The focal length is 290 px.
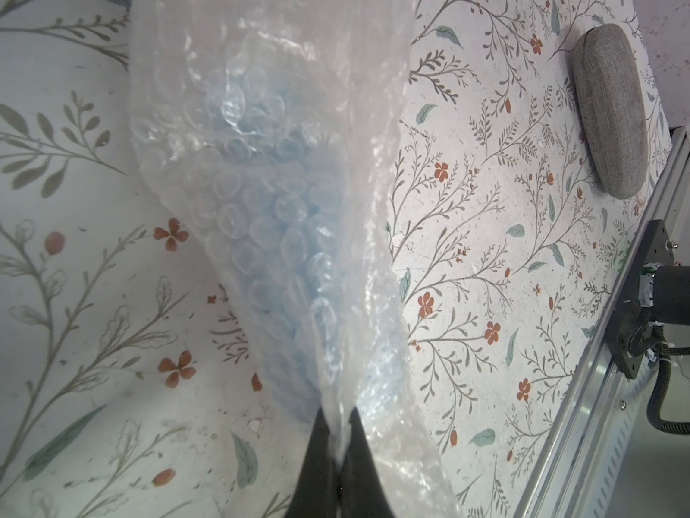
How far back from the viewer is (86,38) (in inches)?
4.33

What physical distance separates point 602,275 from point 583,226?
0.203ft

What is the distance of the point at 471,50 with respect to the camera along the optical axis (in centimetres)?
22.0

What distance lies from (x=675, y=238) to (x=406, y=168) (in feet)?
1.579

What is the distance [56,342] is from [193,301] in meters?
0.046

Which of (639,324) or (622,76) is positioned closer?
(622,76)

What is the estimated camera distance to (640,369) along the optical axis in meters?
0.347

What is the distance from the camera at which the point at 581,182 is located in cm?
30.1

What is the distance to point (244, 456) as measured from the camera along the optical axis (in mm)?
133

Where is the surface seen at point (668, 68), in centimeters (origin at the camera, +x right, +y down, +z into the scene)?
(48.2, -26.4, 42.7)

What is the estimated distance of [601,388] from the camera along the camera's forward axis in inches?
12.11

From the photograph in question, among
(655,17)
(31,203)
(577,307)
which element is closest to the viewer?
(31,203)

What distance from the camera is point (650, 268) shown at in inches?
13.43

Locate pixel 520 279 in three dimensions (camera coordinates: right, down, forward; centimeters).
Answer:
(15.1, 1.7, 24.8)

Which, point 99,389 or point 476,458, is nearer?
point 99,389

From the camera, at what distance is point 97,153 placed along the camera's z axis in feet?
0.363

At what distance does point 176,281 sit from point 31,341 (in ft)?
0.158

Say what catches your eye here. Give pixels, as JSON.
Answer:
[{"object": "light blue vase", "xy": [273, 251]}]
